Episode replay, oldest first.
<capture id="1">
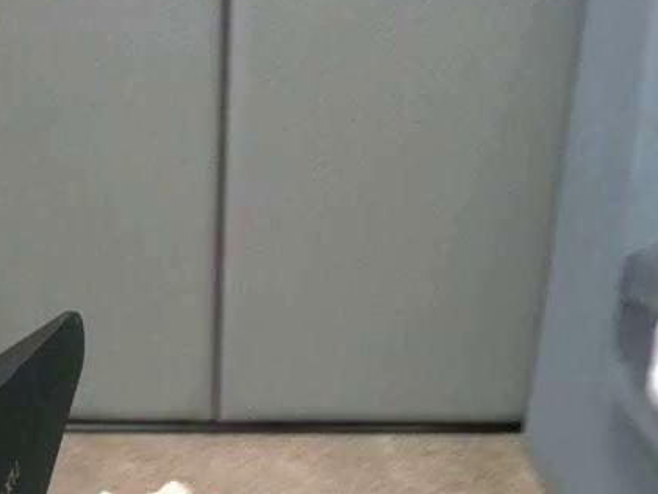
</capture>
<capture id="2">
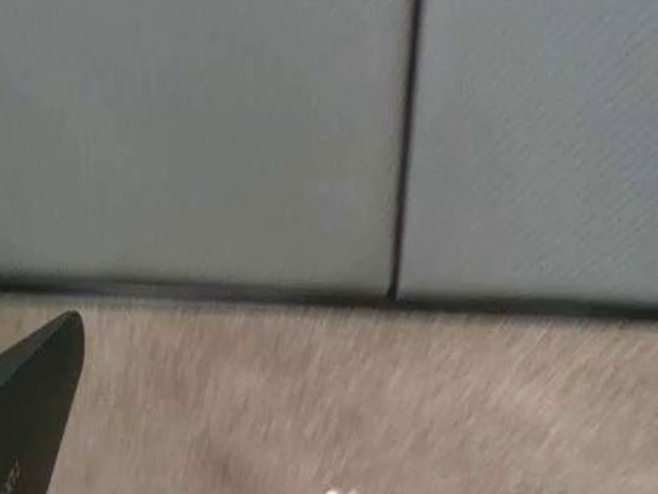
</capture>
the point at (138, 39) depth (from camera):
49.7 cm
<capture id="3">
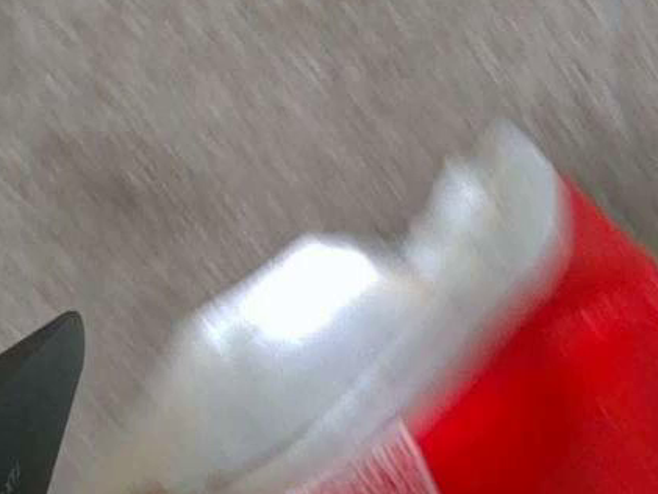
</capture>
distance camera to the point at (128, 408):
18.3 cm
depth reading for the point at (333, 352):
15.3 cm
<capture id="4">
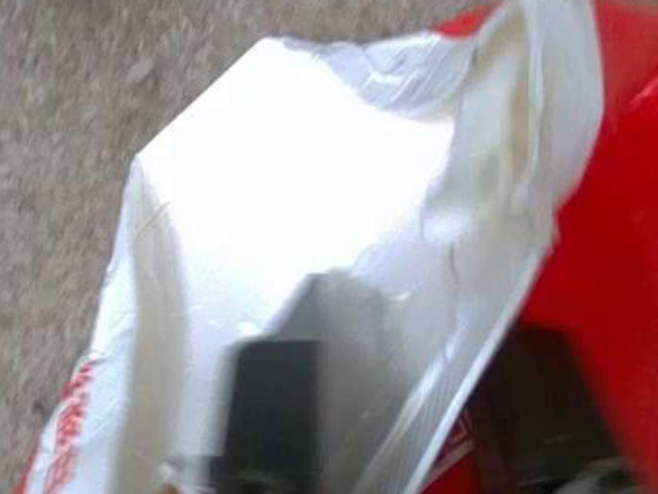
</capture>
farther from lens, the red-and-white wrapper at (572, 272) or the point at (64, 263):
the point at (64, 263)
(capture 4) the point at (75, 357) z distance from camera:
15.4 cm
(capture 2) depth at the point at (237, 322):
57.8 cm
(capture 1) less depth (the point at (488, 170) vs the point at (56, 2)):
the point at (56, 2)
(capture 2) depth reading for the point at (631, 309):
61.3 cm
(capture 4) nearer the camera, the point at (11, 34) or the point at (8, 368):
the point at (8, 368)
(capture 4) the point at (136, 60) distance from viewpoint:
17.3 cm
